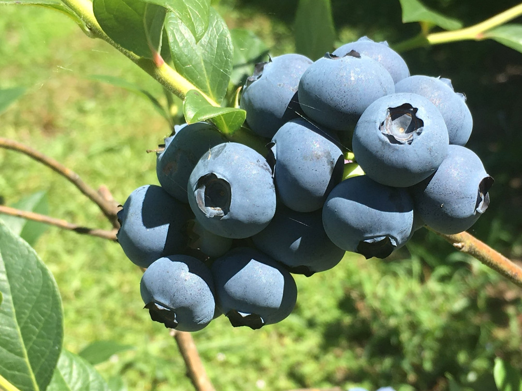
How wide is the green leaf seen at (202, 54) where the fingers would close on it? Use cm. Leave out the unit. 1.2
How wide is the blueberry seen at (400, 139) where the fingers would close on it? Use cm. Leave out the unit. 1.6
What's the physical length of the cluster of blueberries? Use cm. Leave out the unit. 6.4
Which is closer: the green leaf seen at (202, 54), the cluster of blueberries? cluster of blueberries
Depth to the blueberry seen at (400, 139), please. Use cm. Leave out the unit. 12.5
